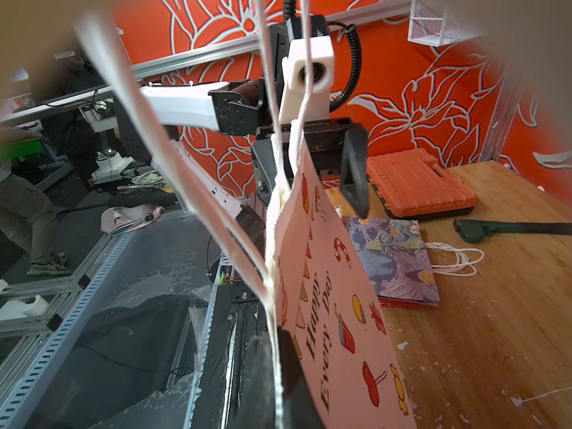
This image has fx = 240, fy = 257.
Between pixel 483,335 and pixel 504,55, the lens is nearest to pixel 483,335.
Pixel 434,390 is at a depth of 366 millimetres.
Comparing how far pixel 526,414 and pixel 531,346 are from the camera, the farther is pixel 531,346.
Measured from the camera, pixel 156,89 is 406 millimetres away.
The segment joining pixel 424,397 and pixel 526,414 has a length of 118 millimetres.
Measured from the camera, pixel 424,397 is 361 millimetres away.
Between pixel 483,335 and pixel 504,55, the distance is 671 millimetres.
